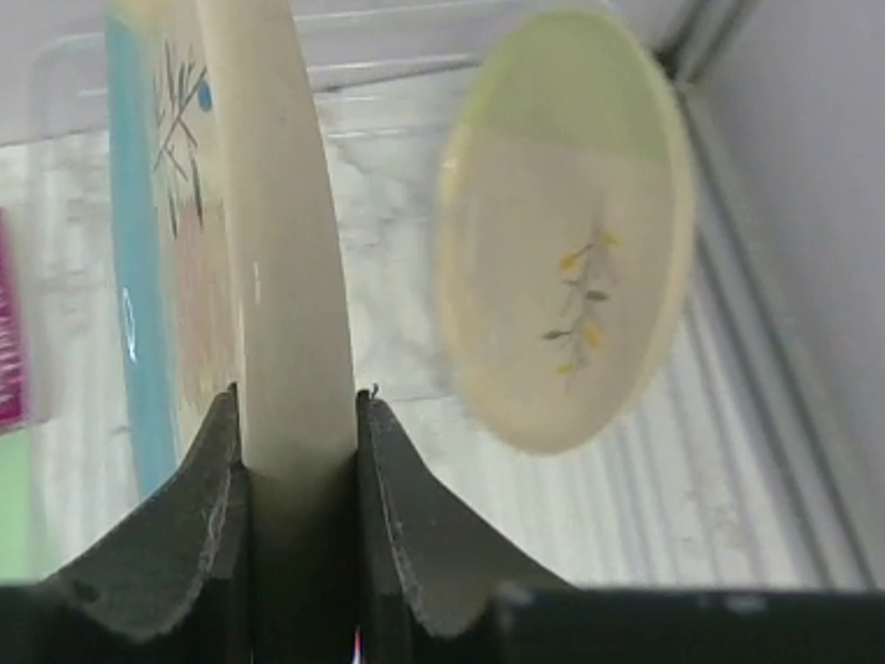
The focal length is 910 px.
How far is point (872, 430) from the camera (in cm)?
51.3
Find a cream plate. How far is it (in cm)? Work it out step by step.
Position in the image: (567, 172)
Endpoints: (565, 10), (565, 449)
Size in pixels = 449 - 10 = 439 px
Real size ≈ 19.4 cm
Distance from the camera = focal length * real size / size in pixels = 910 * 19.4 / 439 = 40.2 cm
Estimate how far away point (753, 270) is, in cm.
57.9
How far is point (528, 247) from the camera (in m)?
0.44
